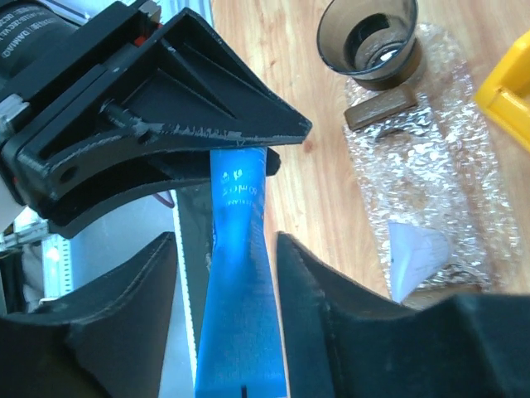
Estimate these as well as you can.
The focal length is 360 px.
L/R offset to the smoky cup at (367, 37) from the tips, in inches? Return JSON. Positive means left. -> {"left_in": -5.8}
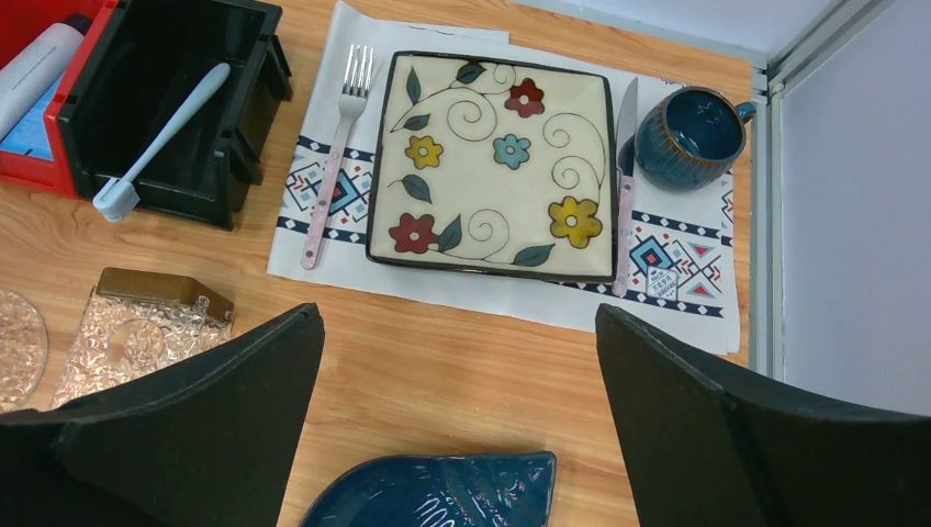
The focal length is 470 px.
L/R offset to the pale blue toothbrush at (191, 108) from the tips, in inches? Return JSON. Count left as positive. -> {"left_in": 8.8}
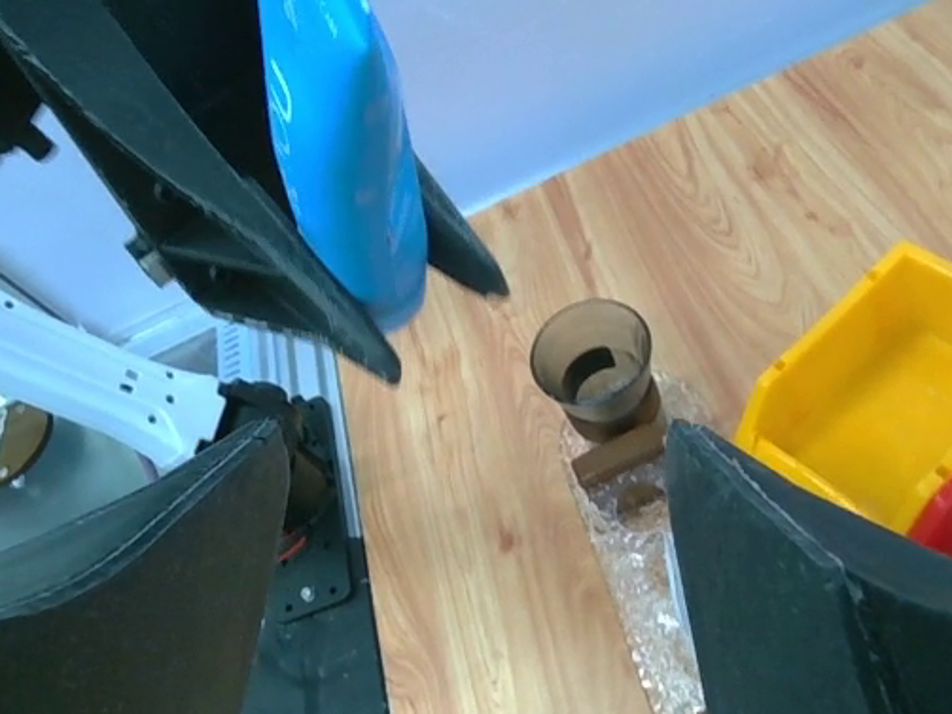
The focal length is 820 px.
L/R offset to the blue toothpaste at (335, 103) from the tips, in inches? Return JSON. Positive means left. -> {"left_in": 0.6}
